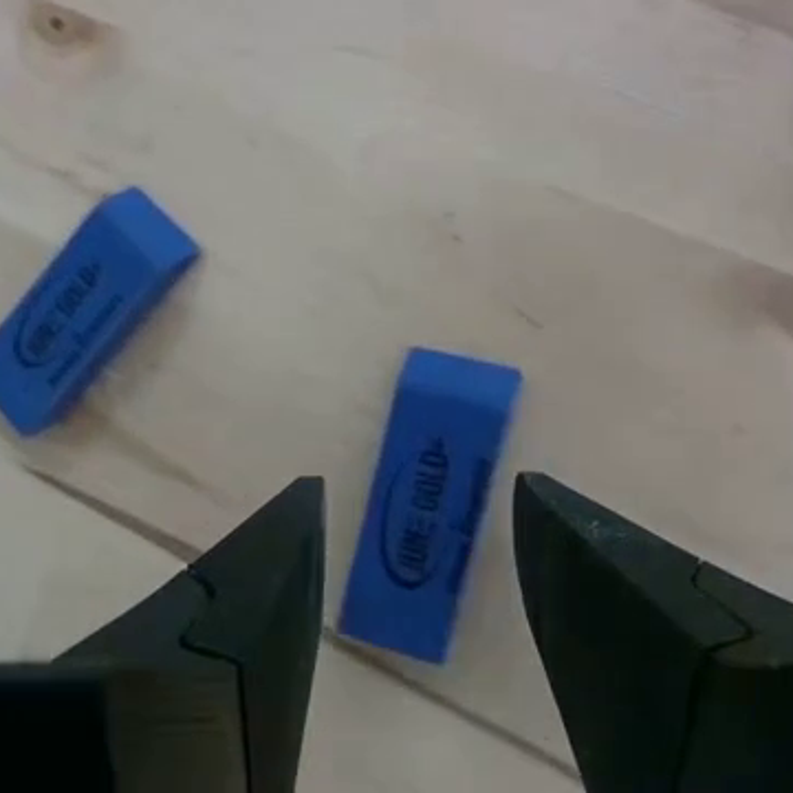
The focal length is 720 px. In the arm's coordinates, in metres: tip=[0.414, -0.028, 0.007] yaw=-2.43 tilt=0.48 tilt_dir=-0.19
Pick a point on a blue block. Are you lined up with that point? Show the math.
Blue block: pixel (452, 404)
Spot straight below the gripper: (441, 507)
Error right in the picture ≈ 0.002 m
Error up in the picture ≈ 0.016 m
Picture right, in the arm's axes = (cos(yaw), sin(yaw)) = (cos(-2.43), sin(-2.43)) = (-0.757, -0.653)
Picture up, in the arm's axes = (-sin(yaw), cos(yaw)) = (0.653, -0.757)
Move = error right · picture right + error up · picture up = 0.002 · (-0.757, -0.653) + 0.016 · (0.653, -0.757) = (0.009, -0.013) m
New position = tip + move = (0.414, -0.028) + (0.009, -0.013) = (0.423, -0.041) m
Distance to move = √(0.009² + (-0.013)²) = 0.016 m
Lined up (within 0.02 m)? 0.016 < 0.02, so yes
